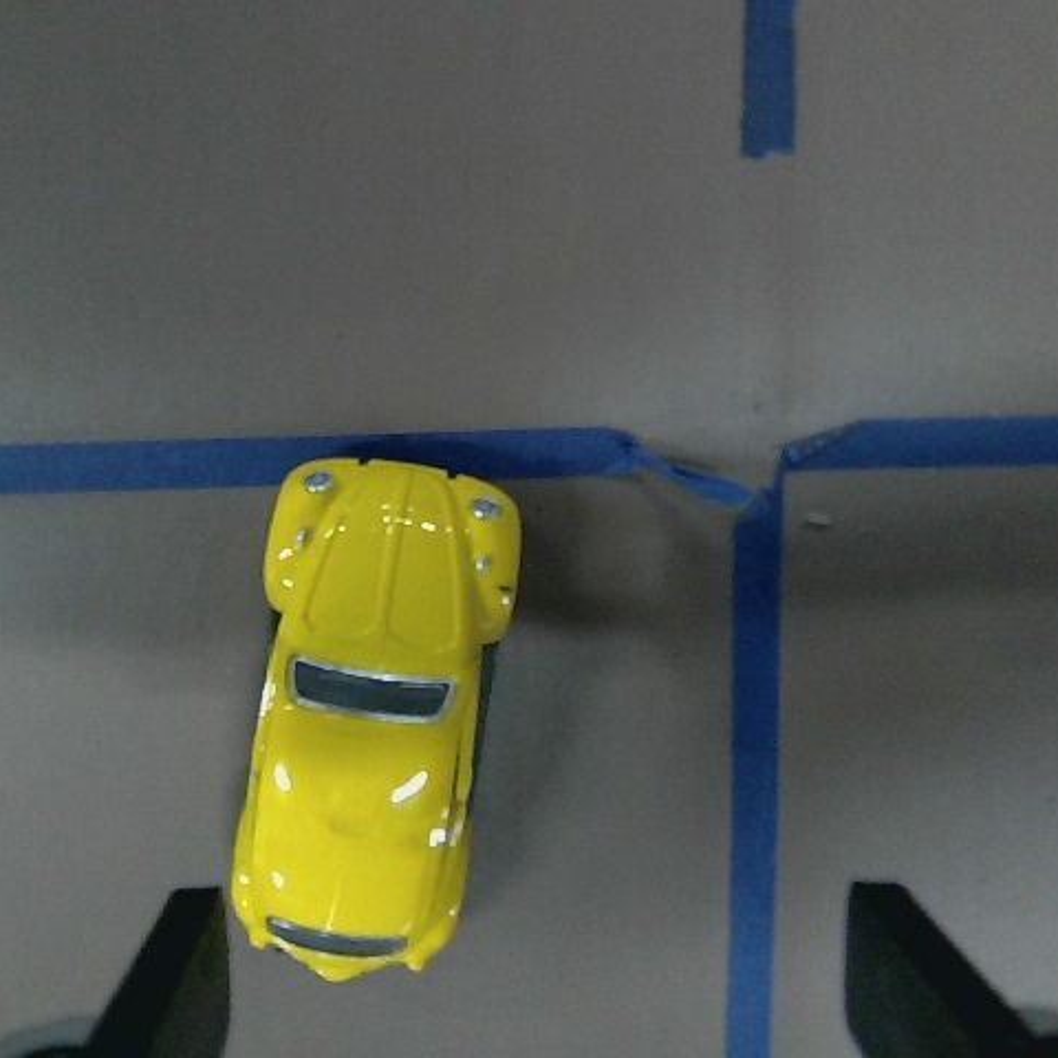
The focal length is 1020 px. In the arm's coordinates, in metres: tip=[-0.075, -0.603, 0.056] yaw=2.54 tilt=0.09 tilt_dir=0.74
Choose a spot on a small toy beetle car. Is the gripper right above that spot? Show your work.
Small toy beetle car: pixel (375, 737)
Going straight down, the gripper lands at: (525, 740)
Error right in the image ≈ -0.029 m
Error up in the image ≈ 0.015 m
Image right, in the arm's axes = (cos(yaw), sin(yaw)) = (cos(2.54), sin(2.54)) = (-0.824, 0.566)
Image up, in the arm's axes = (-sin(yaw), cos(yaw)) = (-0.566, -0.824)
Move = error right × image right + error up × image up = -0.029 × (-0.824, 0.566) + 0.015 × (-0.566, -0.824) = (0.015, -0.029) m
Goal = tip + move = (-0.075, -0.603) + (0.015, -0.029) = (-0.060, -0.632) m
Distance to move = √(0.015² + (-0.029)²) = 0.033 m
Lined up (within 0.02 m)? 0.033 ≥ 0.02, so no
